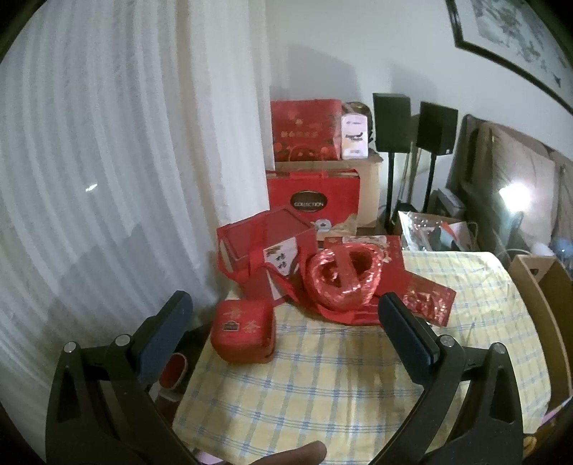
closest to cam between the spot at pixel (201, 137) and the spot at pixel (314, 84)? the spot at pixel (201, 137)
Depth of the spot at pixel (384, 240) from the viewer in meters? 0.389 metres
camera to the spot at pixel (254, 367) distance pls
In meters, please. 0.252 metres
